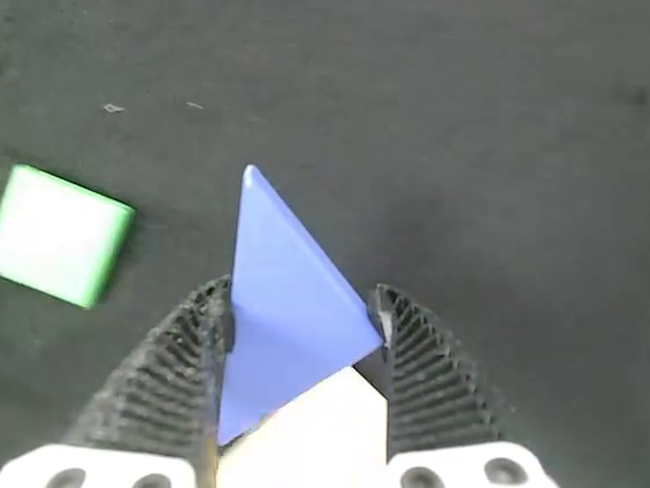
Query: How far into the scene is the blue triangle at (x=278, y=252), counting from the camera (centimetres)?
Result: 11.5 centimetres
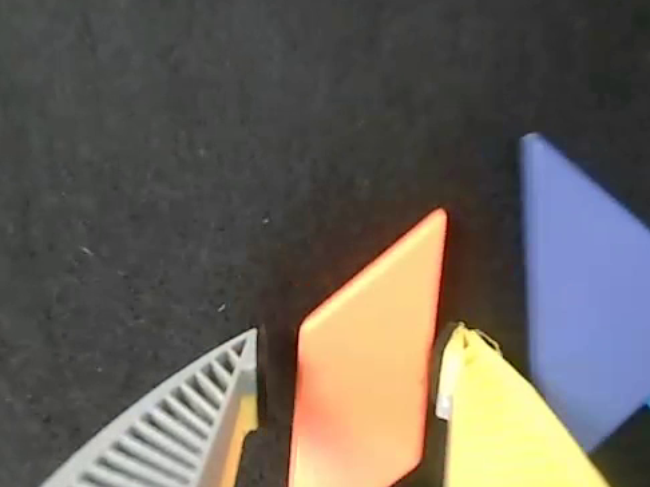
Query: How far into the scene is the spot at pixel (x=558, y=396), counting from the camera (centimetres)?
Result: 11.7 centimetres
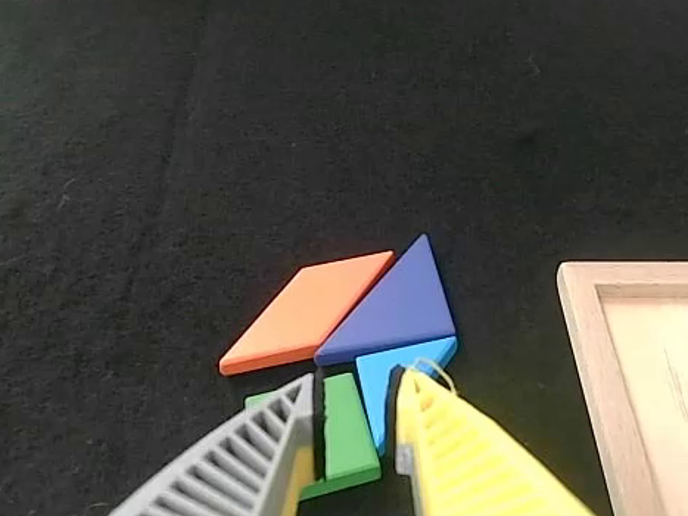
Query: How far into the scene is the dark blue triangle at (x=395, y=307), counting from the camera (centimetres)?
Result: 22.4 centimetres
